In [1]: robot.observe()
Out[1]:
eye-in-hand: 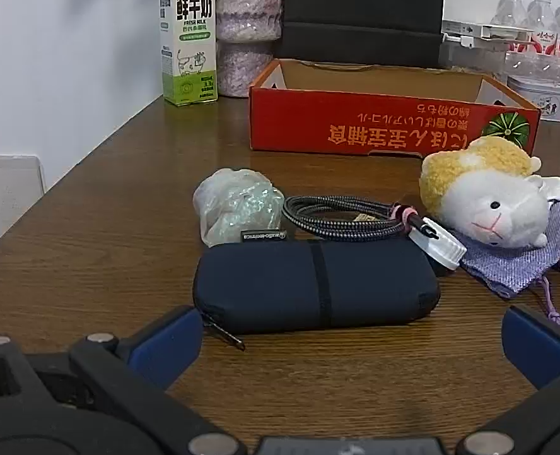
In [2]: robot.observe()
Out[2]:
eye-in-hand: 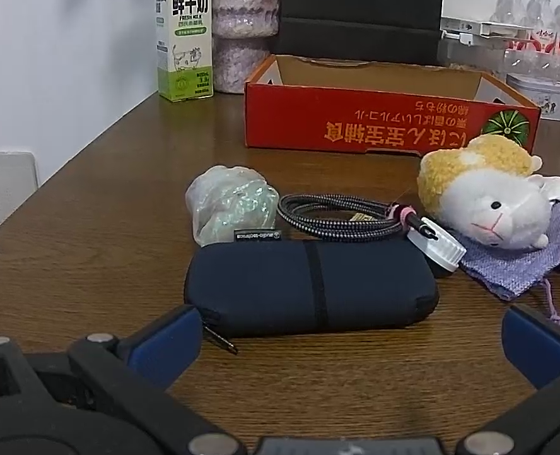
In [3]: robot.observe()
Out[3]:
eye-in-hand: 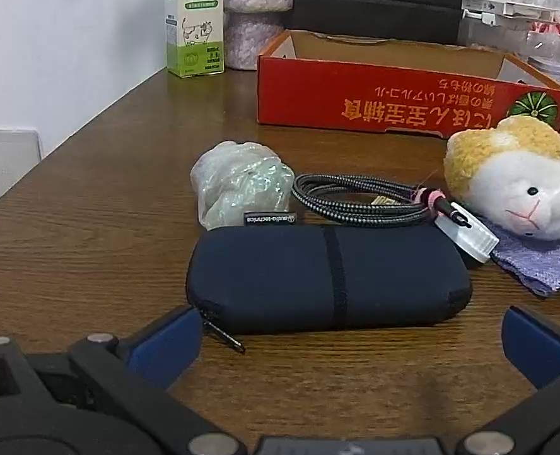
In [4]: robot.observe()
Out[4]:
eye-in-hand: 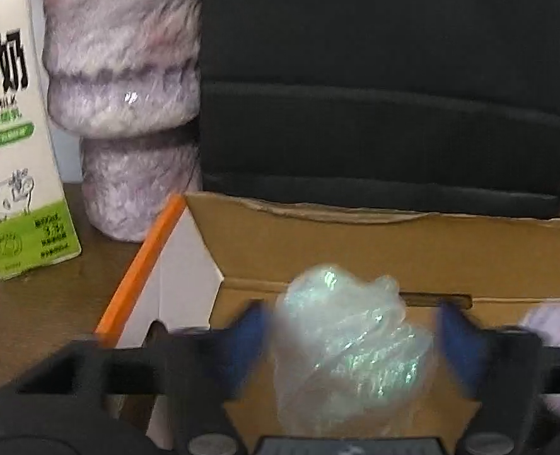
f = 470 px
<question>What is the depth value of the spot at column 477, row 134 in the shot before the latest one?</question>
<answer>Roughly 30 centimetres from the viewpoint.</answer>
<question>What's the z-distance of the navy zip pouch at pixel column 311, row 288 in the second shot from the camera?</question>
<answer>It's about 25 centimetres away.</answer>
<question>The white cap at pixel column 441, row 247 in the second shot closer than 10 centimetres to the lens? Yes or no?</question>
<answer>No.</answer>
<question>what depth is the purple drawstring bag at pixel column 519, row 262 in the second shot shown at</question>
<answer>29 centimetres.</answer>
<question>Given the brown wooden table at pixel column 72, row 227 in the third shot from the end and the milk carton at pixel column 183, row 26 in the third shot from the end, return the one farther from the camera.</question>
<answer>The milk carton sits farther back.</answer>
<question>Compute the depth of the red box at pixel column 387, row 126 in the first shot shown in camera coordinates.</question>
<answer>Somewhere near 49 centimetres.</answer>
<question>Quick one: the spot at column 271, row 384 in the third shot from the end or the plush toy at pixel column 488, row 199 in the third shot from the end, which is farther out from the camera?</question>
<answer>The plush toy at pixel column 488, row 199 in the third shot from the end is more distant.</answer>
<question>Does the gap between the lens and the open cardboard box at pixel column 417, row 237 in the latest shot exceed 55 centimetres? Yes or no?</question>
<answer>No.</answer>
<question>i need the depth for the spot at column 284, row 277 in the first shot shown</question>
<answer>Approximately 26 centimetres.</answer>
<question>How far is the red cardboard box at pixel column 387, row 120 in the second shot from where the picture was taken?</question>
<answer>Depth: 48 centimetres.</answer>
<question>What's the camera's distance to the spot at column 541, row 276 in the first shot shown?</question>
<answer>27 centimetres, roughly.</answer>
